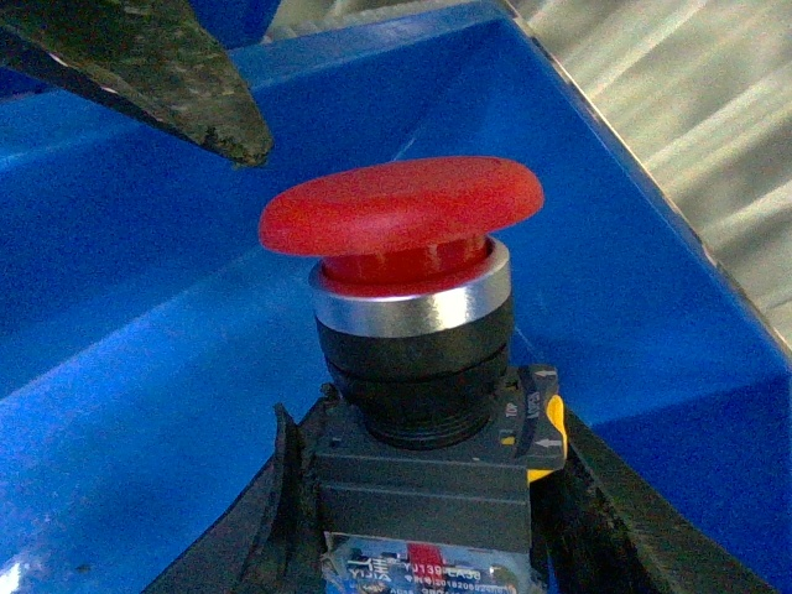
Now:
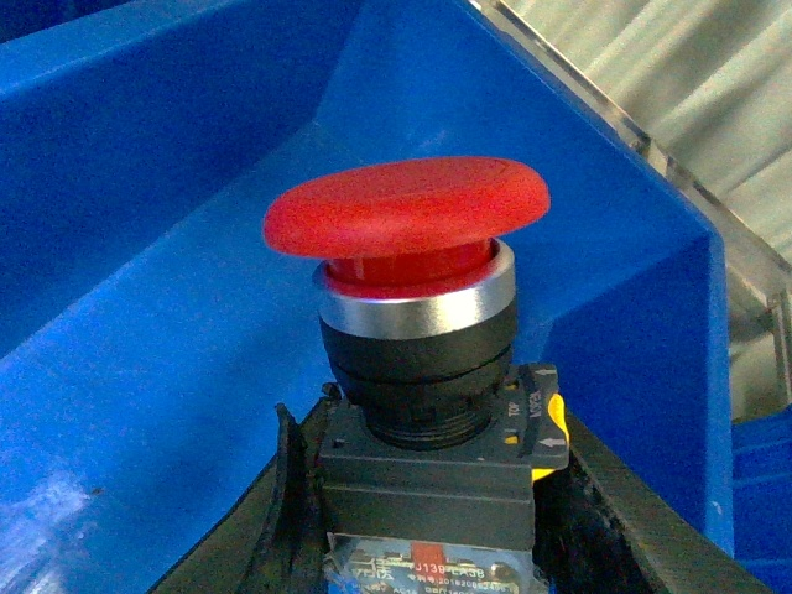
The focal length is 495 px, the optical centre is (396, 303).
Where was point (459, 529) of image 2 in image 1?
moved
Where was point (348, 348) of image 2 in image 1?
on the gripper
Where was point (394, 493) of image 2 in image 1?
moved
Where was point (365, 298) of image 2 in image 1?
moved
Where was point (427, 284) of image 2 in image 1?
moved
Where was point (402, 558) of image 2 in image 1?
moved
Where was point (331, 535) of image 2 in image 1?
on the gripper
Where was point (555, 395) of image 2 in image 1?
on the gripper
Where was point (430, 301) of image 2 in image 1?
moved
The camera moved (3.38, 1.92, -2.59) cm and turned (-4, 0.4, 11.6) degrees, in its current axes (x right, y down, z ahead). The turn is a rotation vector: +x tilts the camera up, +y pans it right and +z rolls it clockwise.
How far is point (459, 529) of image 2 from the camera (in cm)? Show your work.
In image 1: it moved, so can't triangulate
Depth by eye: about 7.3 cm
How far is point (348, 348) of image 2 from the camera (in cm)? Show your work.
In image 1: it moves with the camera, so can't triangulate
Depth by eye: about 7.0 cm
